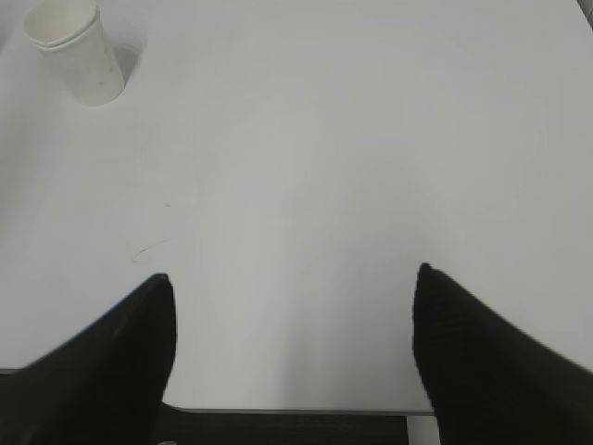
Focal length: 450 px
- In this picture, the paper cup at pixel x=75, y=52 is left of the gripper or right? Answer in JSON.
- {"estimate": "left"}
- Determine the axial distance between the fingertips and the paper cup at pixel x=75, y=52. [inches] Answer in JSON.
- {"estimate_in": 13.6}
